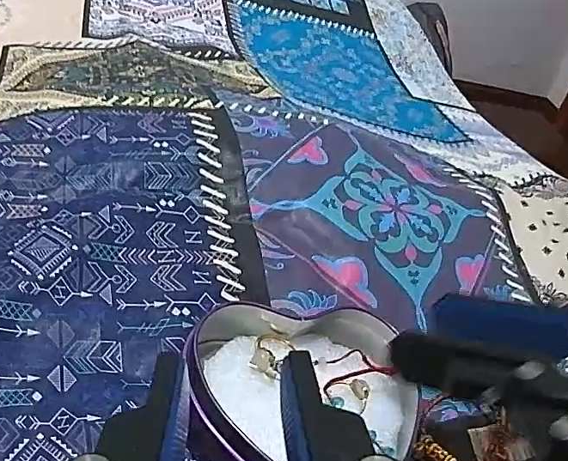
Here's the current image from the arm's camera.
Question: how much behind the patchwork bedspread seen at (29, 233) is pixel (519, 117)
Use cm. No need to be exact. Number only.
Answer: 186

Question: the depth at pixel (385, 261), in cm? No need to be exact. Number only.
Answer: 30

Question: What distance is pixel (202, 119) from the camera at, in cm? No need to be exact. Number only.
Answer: 32

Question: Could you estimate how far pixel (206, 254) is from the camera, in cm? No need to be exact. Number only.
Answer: 27

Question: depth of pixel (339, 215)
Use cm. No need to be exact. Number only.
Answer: 30

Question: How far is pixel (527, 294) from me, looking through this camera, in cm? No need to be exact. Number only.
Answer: 34

